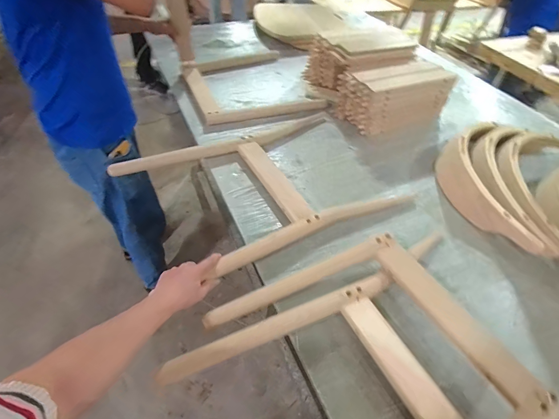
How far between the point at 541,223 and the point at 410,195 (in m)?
0.288

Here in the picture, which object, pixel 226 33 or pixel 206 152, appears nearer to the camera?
pixel 206 152

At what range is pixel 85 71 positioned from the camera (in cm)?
82.3

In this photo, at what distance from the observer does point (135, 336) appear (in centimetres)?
45.0

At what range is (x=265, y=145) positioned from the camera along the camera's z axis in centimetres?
99.0

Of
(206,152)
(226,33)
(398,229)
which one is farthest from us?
(226,33)

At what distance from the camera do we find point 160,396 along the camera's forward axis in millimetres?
1167

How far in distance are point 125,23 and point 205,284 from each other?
862mm

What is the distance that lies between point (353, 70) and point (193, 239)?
111.1 cm

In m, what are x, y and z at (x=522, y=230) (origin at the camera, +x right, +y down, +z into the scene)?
(0.546, 0.046, 0.723)

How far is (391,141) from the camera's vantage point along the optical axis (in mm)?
1047

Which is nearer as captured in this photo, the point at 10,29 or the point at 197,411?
the point at 10,29

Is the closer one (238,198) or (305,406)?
(238,198)

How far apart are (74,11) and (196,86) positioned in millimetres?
424

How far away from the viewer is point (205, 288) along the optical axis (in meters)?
0.609

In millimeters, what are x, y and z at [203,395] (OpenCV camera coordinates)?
(-286, 701, 1215)

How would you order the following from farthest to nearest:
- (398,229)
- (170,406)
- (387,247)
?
(170,406) > (398,229) > (387,247)

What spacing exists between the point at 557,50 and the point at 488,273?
1496mm

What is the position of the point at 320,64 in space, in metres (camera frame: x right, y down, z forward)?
(0.151, -0.532, 1.182)

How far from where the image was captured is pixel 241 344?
54.5 cm

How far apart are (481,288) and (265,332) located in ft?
1.593

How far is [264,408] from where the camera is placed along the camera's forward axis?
1.209m

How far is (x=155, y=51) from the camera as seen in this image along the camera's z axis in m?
1.335
